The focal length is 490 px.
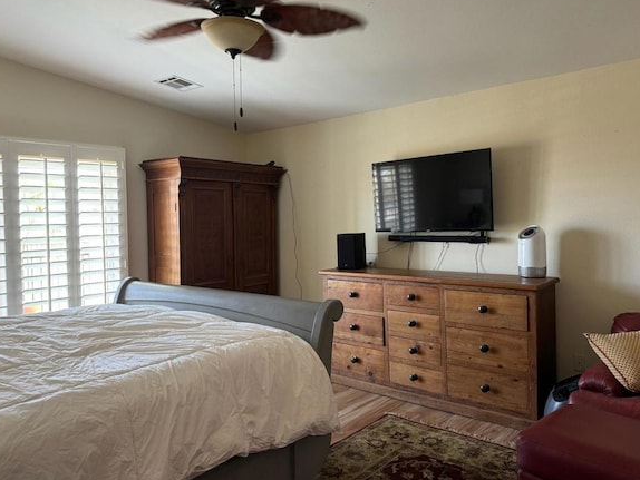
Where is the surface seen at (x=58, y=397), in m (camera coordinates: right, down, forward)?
(-0.80, 0.48, 1.49)

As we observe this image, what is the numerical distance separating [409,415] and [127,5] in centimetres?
315

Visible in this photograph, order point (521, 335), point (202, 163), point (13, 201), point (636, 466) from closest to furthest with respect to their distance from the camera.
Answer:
point (636, 466) < point (521, 335) < point (13, 201) < point (202, 163)

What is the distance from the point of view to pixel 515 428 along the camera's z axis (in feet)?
10.3

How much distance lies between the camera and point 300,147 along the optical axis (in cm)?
498

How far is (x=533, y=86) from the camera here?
3.47 m

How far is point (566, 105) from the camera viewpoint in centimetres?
333

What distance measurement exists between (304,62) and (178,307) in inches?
74.2

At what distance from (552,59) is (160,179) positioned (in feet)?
10.7

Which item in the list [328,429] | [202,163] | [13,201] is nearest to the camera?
[328,429]

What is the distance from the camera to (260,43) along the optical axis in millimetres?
2602

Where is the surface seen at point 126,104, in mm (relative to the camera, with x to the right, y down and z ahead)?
(-1789, -1259, 4481)

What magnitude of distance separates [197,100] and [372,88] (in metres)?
1.70

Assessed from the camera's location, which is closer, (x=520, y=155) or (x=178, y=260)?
(x=520, y=155)

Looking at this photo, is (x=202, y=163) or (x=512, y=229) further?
(x=202, y=163)

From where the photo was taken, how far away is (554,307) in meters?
3.37

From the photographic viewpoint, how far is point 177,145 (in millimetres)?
4879

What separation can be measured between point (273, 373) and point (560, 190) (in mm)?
2452

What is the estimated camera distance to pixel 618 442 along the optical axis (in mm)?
1886

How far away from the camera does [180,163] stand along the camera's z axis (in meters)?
4.18

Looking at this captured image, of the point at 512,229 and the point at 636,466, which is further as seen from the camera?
the point at 512,229

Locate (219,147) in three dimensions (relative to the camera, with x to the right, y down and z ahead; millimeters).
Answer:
(-1087, -997, 5240)

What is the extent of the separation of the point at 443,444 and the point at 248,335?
4.88 ft
